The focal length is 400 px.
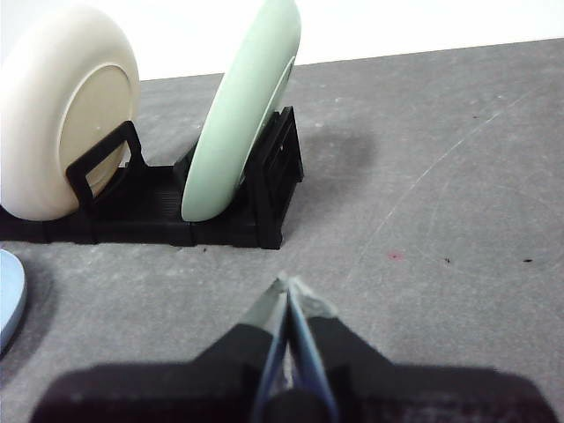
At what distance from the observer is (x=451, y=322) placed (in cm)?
24.9

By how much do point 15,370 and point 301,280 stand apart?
0.206 metres

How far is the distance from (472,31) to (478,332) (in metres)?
0.603

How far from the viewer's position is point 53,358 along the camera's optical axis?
274 millimetres

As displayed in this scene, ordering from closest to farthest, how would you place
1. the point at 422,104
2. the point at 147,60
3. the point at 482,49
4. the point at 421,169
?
1. the point at 421,169
2. the point at 422,104
3. the point at 482,49
4. the point at 147,60

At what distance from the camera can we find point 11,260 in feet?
1.093

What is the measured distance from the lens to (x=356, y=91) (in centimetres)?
59.5

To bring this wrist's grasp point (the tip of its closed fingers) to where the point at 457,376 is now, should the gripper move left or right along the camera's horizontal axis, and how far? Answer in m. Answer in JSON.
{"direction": "right", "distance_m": 0.024}

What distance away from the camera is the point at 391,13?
67.9 centimetres

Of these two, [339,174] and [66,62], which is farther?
[339,174]

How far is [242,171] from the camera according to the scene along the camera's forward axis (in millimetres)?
292

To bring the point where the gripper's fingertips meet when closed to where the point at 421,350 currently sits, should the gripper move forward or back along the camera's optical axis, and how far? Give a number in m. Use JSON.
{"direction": "forward", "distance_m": 0.103}

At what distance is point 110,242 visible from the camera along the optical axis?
0.375 m

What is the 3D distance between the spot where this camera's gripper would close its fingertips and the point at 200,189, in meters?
0.152

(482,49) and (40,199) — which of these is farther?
(482,49)

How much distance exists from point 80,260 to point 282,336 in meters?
0.315

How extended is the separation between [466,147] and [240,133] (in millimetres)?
269

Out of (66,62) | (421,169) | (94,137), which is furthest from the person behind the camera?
(421,169)

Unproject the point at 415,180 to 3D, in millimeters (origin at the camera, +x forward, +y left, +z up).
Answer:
(382, -121, 29)

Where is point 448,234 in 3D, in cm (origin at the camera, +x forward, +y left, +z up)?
(31.3, -12.6, -1.9)

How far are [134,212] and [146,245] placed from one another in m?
0.058

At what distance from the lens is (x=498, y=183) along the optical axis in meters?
0.356

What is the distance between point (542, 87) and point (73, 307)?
0.574 meters

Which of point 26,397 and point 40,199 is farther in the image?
point 40,199

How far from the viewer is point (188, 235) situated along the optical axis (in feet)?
1.135

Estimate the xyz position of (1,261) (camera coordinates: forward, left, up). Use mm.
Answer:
(343, 248, -44)

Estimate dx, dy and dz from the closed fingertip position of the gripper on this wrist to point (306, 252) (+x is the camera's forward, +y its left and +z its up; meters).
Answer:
(0.189, -0.014, -0.009)
